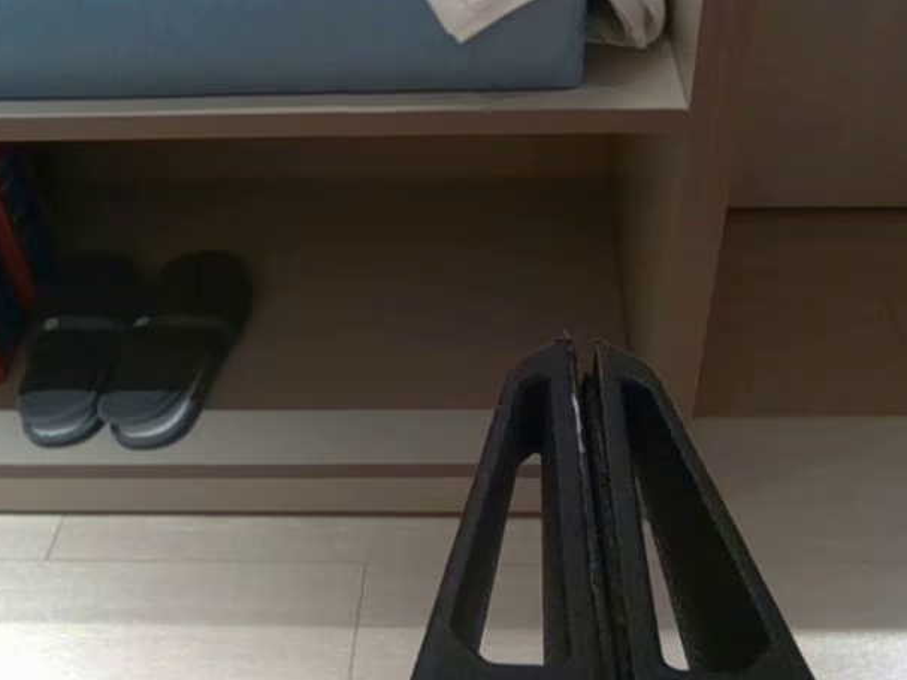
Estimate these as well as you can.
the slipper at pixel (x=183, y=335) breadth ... 10 centimetres
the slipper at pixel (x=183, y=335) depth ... 99 centimetres
